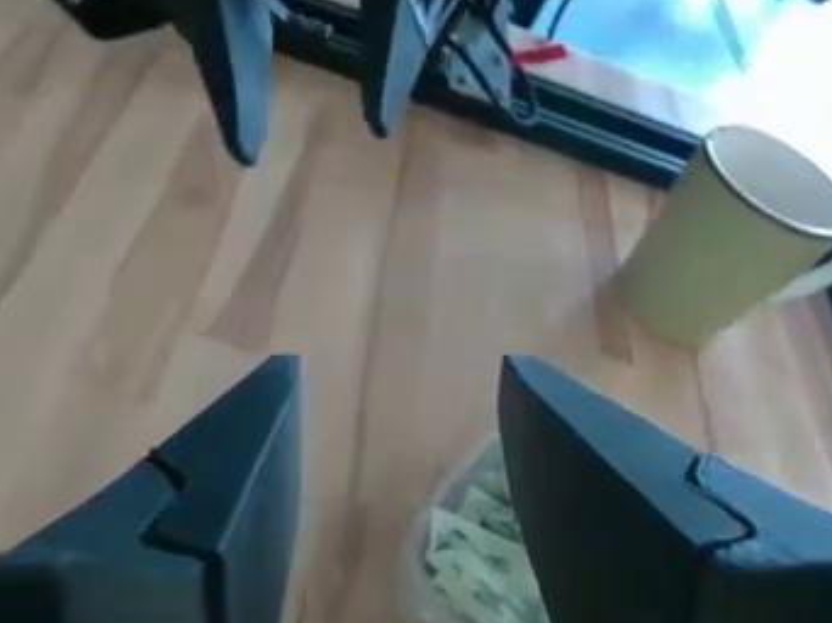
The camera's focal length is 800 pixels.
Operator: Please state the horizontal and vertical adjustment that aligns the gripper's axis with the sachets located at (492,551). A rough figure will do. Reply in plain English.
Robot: 0.05 metres right and 0.16 metres down in the gripper's own frame.
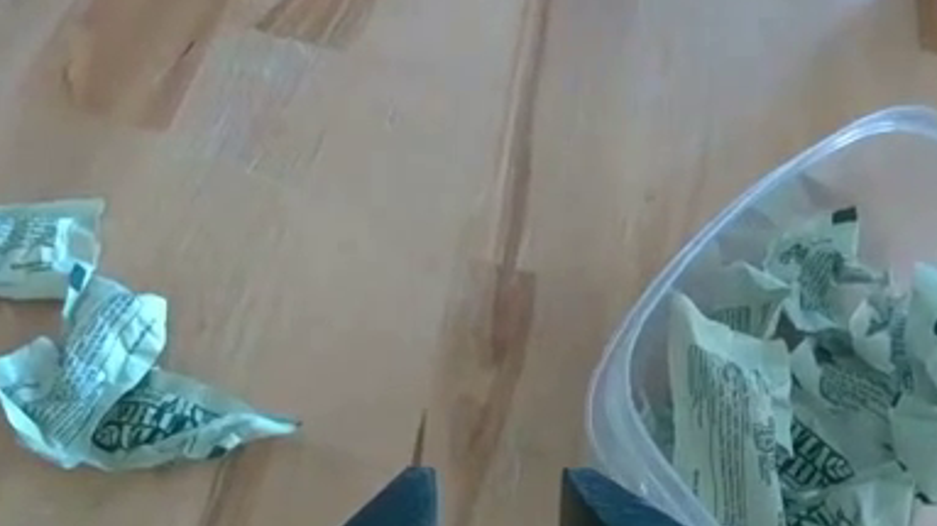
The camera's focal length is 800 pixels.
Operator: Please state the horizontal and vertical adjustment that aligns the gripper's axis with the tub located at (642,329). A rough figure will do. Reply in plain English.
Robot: 0.03 metres right and 0.01 metres up in the gripper's own frame.
